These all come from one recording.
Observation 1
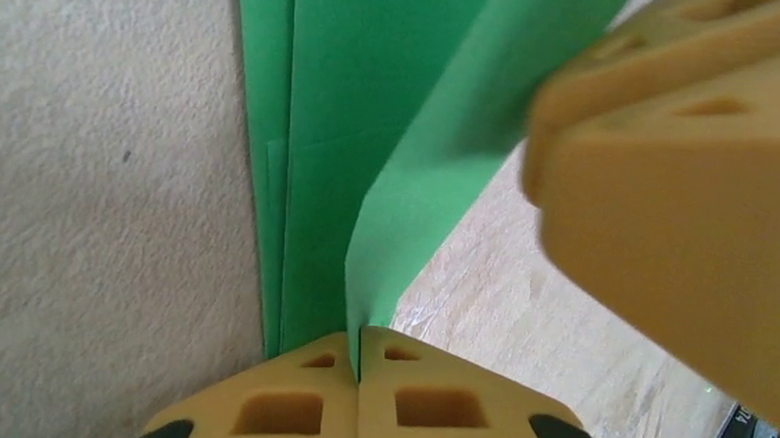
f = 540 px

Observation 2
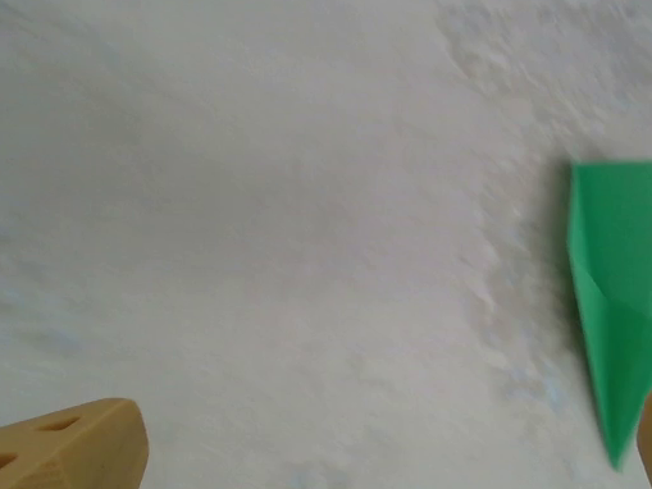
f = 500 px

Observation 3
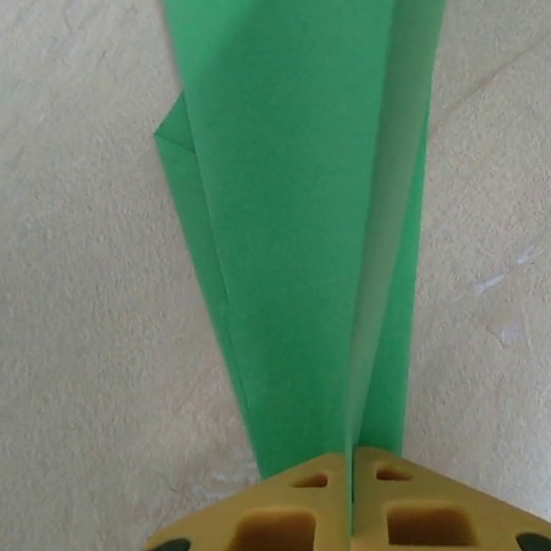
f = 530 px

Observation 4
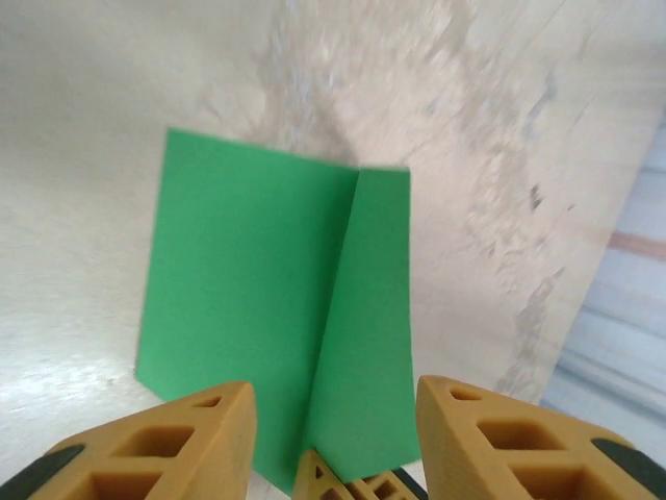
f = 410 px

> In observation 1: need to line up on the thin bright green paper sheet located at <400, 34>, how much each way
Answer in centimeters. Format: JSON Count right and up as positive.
{"right_cm": 0.6, "up_cm": 5.4}
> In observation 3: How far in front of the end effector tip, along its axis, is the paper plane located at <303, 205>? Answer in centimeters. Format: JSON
{"value_cm": 3.3}
